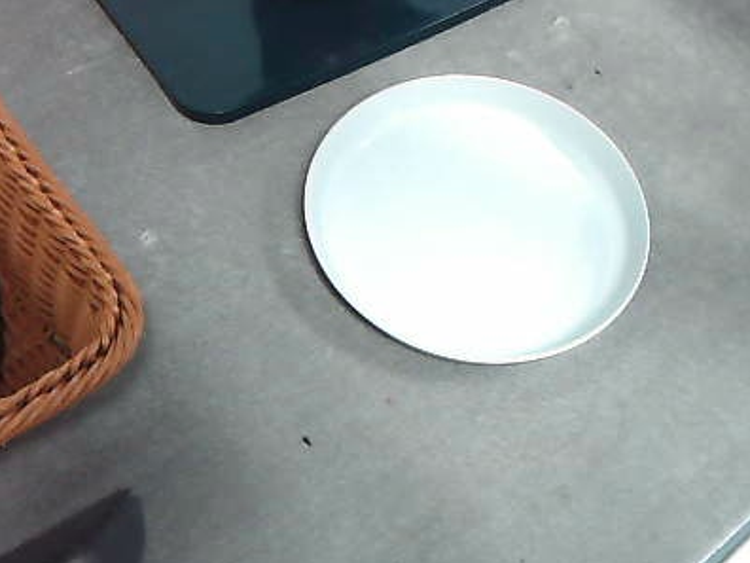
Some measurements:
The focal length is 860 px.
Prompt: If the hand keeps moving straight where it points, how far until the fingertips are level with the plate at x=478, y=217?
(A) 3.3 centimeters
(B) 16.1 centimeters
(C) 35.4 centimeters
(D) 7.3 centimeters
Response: C

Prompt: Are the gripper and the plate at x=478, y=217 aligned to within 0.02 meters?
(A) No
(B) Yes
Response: A

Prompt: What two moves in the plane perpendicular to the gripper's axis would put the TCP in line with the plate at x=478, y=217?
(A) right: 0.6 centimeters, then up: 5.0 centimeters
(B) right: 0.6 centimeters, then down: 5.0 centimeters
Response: B

